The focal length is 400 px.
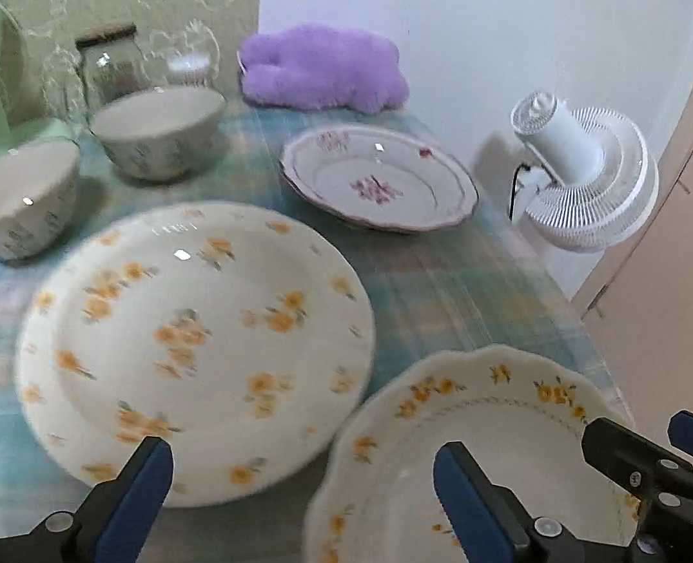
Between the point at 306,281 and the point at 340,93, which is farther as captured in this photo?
the point at 340,93

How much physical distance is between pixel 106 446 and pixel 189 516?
0.177ft

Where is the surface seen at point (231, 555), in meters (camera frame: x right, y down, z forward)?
(-0.051, 0.127, 0.146)

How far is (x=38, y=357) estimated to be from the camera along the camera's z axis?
16.3cm

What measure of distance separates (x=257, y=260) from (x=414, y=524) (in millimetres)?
184

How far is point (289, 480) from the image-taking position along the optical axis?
17.8 cm

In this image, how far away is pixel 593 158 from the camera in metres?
0.54

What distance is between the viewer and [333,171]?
1.213ft

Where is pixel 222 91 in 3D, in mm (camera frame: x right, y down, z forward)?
(-173, -287, 517)

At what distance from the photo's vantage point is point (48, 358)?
16.5 centimetres

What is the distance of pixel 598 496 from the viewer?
178mm

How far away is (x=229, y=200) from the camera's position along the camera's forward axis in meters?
0.33

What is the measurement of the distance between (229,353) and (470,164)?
0.69 meters

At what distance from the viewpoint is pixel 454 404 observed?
202 mm

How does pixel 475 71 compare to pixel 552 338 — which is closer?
pixel 552 338

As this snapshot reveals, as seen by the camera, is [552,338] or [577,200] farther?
[577,200]

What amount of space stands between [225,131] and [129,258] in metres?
0.25

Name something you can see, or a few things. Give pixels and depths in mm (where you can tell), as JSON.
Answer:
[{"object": "purple plush", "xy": [323, 70], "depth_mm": 457}, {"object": "pink-flowered plate", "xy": [381, 183], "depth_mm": 373}, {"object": "glass jar", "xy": [110, 64]}, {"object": "white fan", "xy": [587, 176], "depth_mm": 557}]
